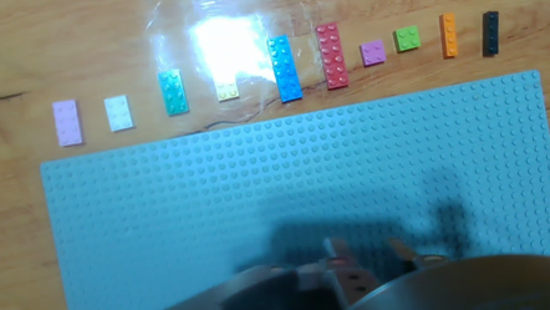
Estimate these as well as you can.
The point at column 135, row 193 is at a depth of 42.5 centimeters.
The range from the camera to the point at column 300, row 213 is 43.1 centimeters.
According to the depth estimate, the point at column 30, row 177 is 42.2 centimeters from the camera.
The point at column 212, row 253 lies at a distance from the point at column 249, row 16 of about 18.1 centimeters.
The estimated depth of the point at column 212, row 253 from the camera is 43.0 centimeters.
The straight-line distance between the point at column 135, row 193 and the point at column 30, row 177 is 7.8 centimeters.
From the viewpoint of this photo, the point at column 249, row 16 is 42.3 centimeters away.
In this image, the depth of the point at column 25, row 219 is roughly 42.4 centimeters.
